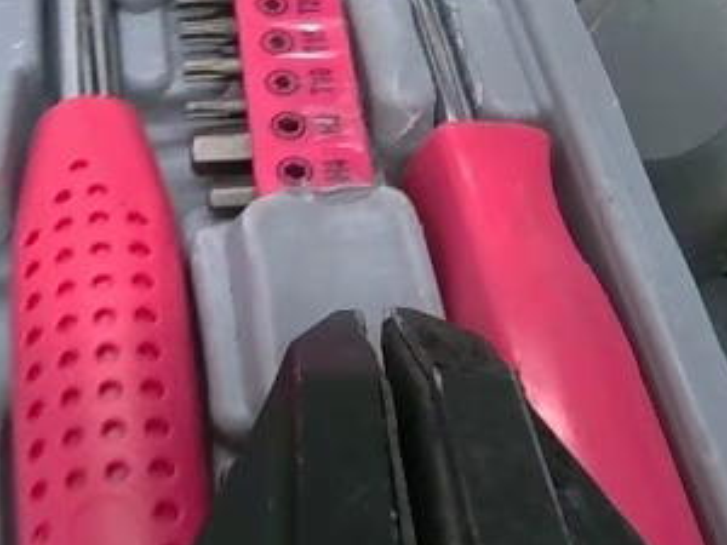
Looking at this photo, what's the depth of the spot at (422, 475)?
approx. 6.9 cm
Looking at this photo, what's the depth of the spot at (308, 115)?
approx. 12.8 cm
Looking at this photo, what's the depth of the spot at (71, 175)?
approx. 11.6 cm
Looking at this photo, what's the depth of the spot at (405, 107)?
approx. 13.5 cm
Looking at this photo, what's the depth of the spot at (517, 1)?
approx. 14.6 cm
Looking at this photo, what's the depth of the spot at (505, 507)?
approx. 6.5 cm
